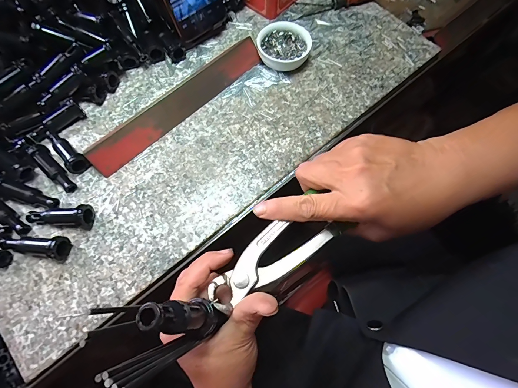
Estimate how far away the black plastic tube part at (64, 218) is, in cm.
31.3
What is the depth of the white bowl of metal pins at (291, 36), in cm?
39.7
